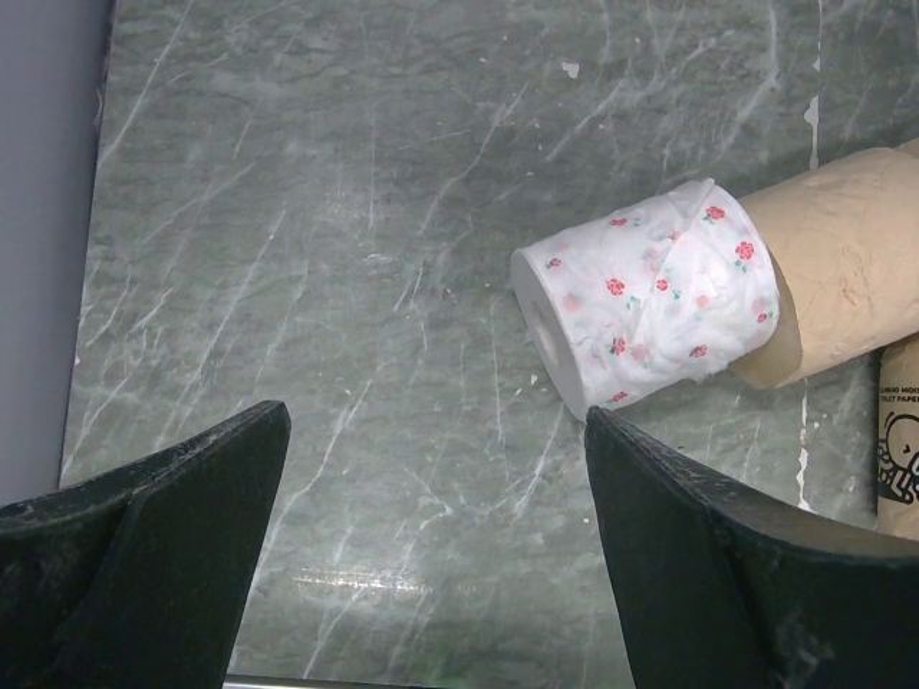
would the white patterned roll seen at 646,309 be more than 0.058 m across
yep

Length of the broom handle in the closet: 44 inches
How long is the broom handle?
The broom handle is 44 inches long.

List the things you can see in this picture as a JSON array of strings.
["white toilet roll with a floral pattern", "brown paper-wrapped roll", "brown package with black print", "green-grey marbled surface", "two dark gripper fingers"]

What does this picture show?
A dark two-fingered gripper is over a marbled green-grey surface, with a flower-patterned toilet roll and brown paper-wrapped items to the right.

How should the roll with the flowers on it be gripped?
Gently, around its sides, without crushing it.

